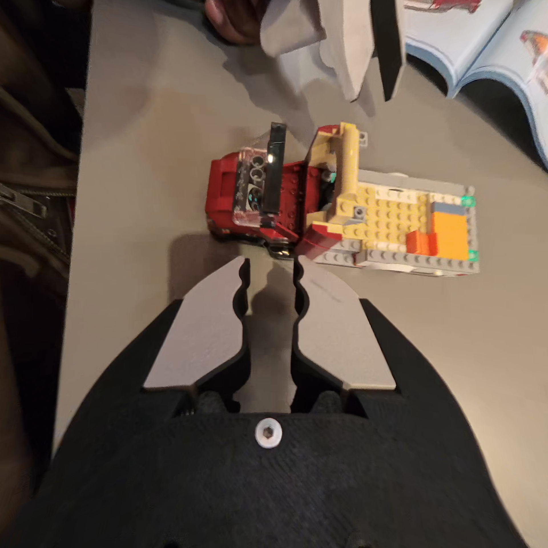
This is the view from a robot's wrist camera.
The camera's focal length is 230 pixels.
Q: Range to point (x=141, y=320)?
1: 0.03 m
2: 0.07 m
3: 0.33 m
4: 0.15 m
A: 4
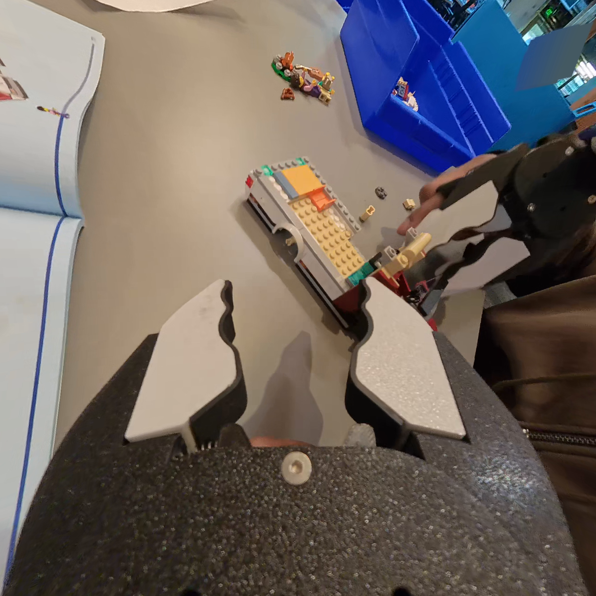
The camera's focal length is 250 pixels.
Q: Range to point (x=338, y=261)?
1: 0.10 m
2: 0.19 m
A: 2
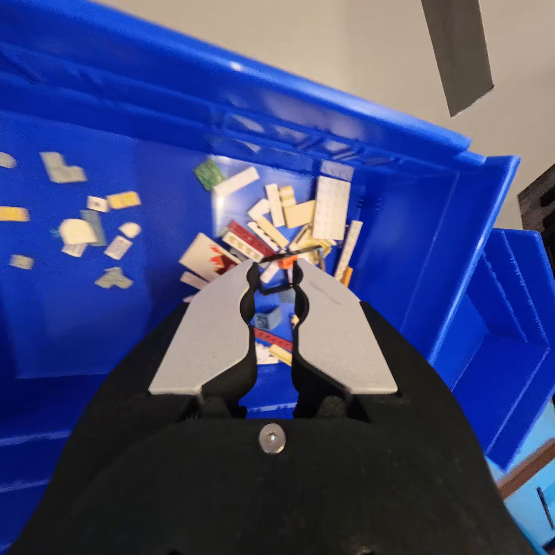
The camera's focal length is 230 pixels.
Q: Range to point (x=34, y=400)?
1: 0.17 m
2: 0.25 m
A: 1
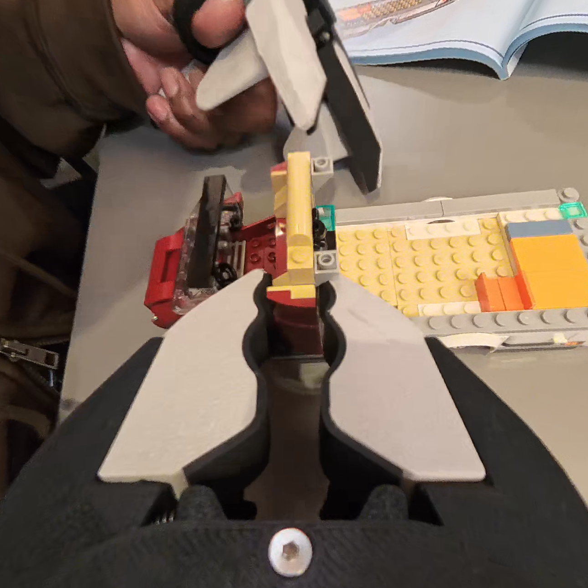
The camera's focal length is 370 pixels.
Q: Range to point (x=389, y=486)?
1: 0.06 m
2: 0.13 m
A: 1
